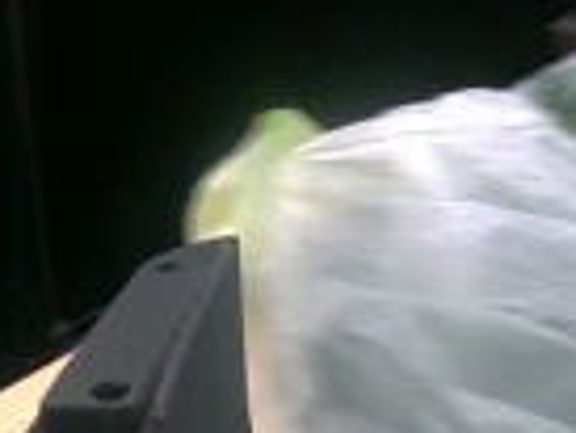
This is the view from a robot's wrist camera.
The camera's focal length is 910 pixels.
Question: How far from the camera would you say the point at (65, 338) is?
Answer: 1.82 metres.

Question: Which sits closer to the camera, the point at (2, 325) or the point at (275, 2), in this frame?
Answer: The point at (275, 2).

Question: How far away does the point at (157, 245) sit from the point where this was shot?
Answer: 1.77 metres.

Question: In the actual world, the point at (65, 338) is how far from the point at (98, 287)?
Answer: 0.12 metres.

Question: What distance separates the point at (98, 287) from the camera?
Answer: 1.85 metres.

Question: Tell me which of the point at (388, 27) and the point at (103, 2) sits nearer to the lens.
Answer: The point at (388, 27).

